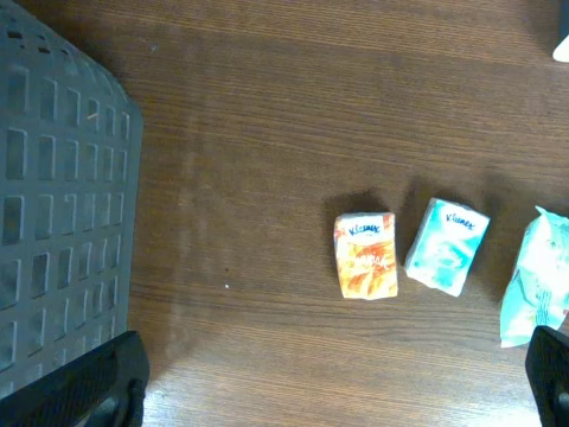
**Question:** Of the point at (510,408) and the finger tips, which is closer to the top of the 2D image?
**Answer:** The finger tips

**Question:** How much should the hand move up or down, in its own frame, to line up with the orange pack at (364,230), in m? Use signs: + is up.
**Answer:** -0.092

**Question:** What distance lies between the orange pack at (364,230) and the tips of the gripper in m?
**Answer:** 0.251

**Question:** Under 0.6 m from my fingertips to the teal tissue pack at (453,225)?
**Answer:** Yes

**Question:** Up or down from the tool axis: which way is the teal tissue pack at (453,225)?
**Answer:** down

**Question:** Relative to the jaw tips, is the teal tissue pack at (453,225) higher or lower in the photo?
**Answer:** Higher

